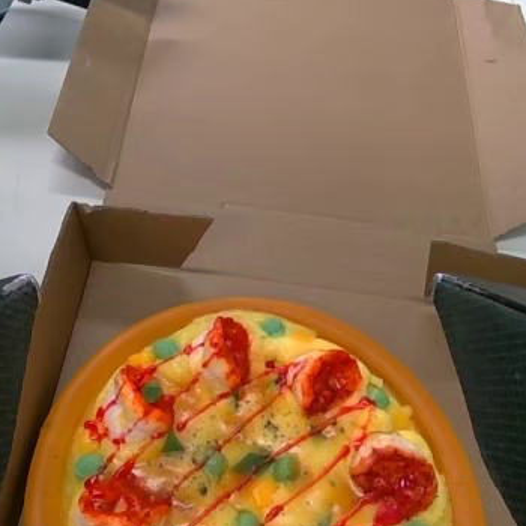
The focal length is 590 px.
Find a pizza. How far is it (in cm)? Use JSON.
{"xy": [244, 460], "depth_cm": 22.7}
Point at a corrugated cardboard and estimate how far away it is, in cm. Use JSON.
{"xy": [304, 69], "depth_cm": 39.7}
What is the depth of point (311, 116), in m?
0.370
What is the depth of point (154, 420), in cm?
23.3
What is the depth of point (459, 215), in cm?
32.5
